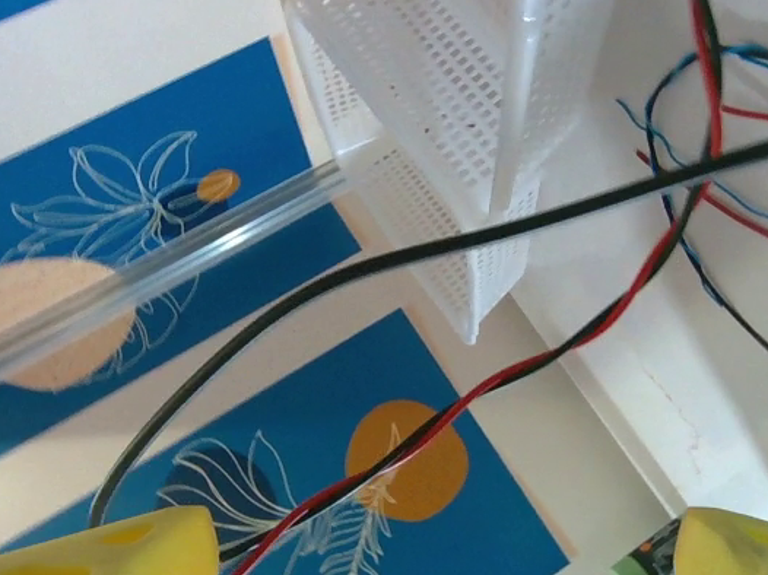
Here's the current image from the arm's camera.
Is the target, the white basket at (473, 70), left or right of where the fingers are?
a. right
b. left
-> a
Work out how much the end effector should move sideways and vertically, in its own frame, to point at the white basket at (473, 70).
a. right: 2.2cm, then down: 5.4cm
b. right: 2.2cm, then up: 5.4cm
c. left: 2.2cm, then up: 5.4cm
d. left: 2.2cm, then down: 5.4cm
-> b
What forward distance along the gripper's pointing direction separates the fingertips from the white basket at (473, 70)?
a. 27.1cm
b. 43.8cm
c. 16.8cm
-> b
